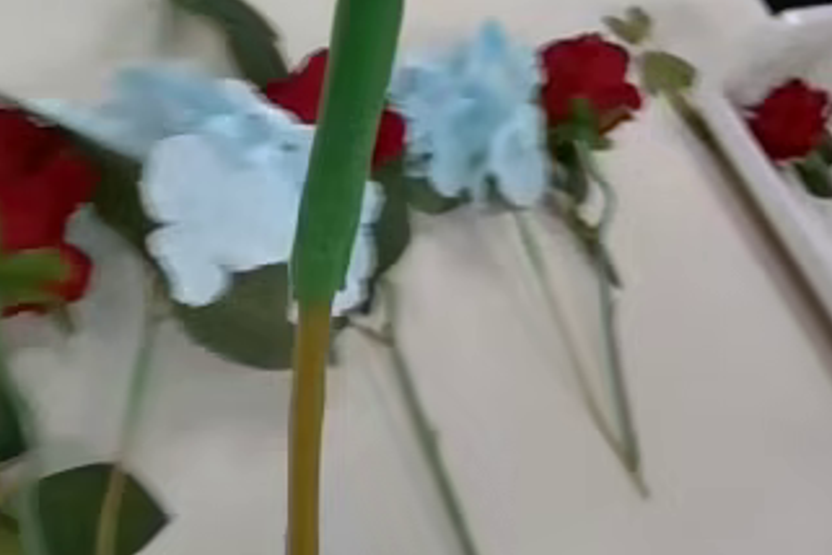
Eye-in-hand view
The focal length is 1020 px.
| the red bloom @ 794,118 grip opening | 0.075 m. |
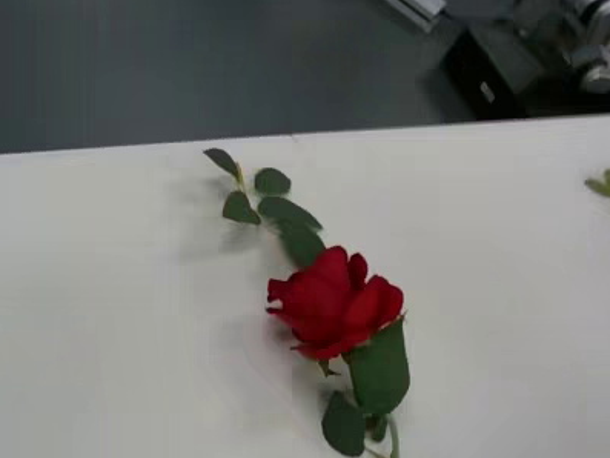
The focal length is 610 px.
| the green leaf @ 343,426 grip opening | 0.036 m. |
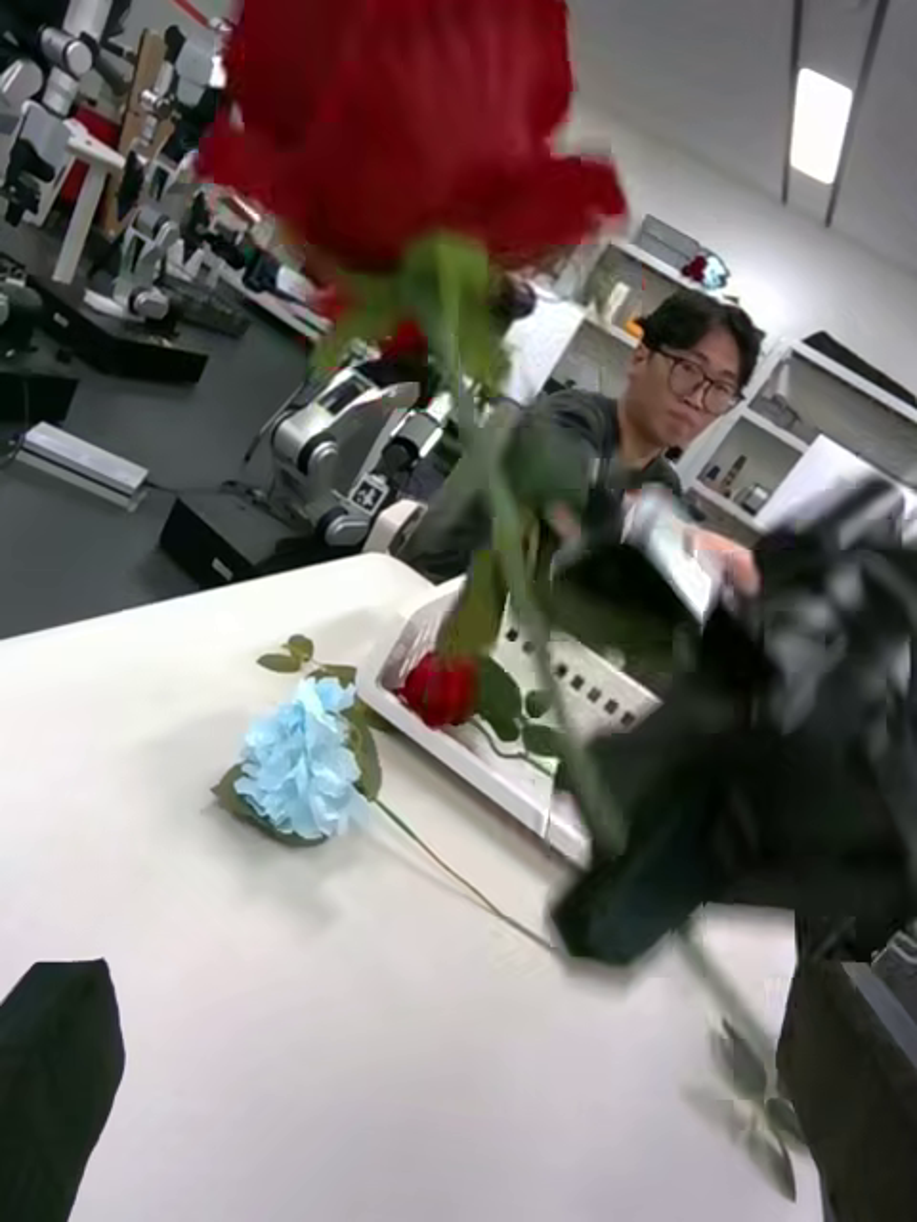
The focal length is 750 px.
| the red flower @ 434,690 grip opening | 0.072 m. |
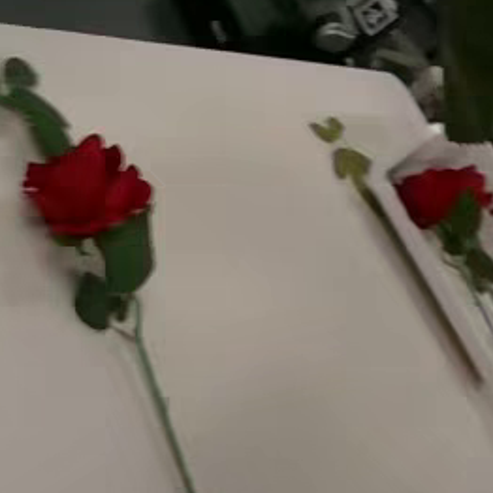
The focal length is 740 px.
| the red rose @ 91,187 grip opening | 0.075 m. |
